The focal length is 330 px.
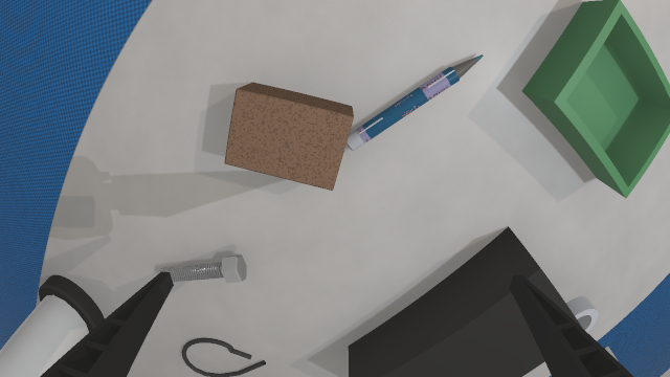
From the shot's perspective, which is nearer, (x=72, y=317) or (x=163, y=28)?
(x=163, y=28)

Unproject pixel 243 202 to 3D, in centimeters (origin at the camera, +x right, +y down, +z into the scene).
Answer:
(-6.2, 1.0, 21.8)

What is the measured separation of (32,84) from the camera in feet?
3.196

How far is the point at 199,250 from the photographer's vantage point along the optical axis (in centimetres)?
23.5

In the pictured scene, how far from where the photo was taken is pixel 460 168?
0.204 meters

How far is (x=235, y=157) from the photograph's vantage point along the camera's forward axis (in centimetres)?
16.9

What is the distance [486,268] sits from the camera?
0.211m

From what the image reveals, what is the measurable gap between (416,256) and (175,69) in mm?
207

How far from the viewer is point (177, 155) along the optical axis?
205 millimetres

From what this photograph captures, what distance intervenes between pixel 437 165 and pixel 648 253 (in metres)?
0.280

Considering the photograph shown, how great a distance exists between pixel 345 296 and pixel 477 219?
0.115 meters

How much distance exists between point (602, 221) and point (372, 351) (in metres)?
0.225

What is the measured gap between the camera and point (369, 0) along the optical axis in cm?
16.4

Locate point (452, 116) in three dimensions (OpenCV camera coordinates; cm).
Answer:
(7.2, -4.4, 19.0)

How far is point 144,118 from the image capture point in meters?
0.194

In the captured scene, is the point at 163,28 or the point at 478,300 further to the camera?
the point at 478,300

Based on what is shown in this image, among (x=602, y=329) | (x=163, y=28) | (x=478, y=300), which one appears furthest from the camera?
(x=602, y=329)
